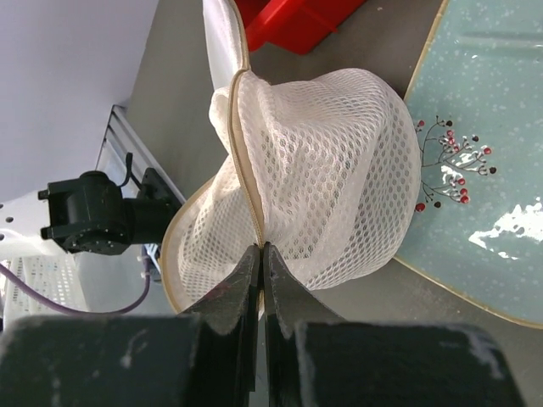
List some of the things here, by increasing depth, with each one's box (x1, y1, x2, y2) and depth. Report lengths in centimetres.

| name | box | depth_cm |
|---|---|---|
| light green tray | [397, 0, 543, 328] | 20.9 |
| red plastic bin | [236, 0, 366, 54] | 26.6 |
| white plastic basket | [3, 254, 88, 328] | 70.7 |

